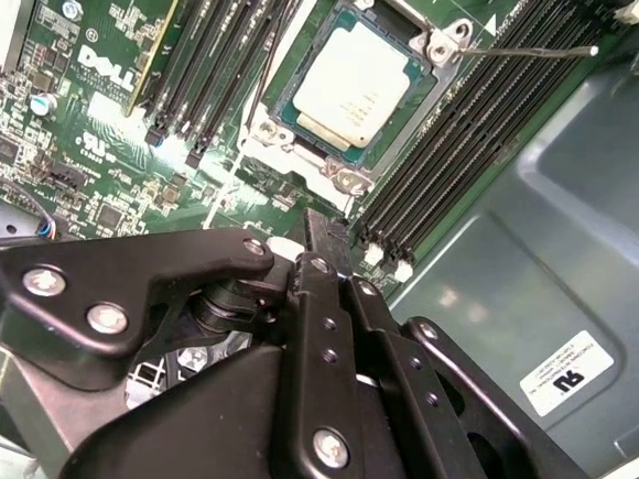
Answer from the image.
To grasp the cpu, the gripper must open about 0.04 metres.
